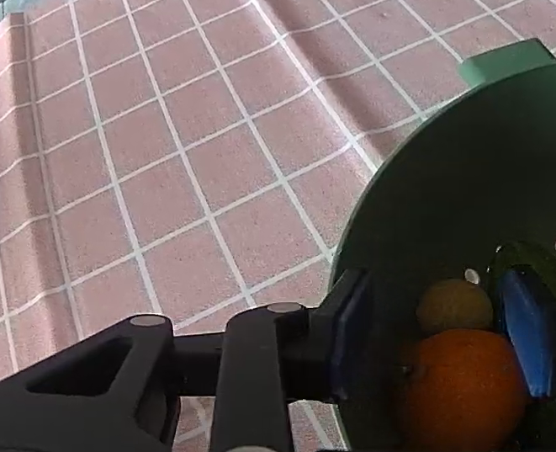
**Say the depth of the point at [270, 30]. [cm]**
about 35.9 cm

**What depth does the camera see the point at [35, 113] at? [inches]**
about 14.3 in

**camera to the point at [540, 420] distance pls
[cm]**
about 17.2 cm

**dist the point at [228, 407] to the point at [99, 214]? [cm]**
about 24.6 cm

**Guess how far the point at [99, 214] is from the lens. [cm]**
about 30.8 cm

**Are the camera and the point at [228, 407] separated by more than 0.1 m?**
no

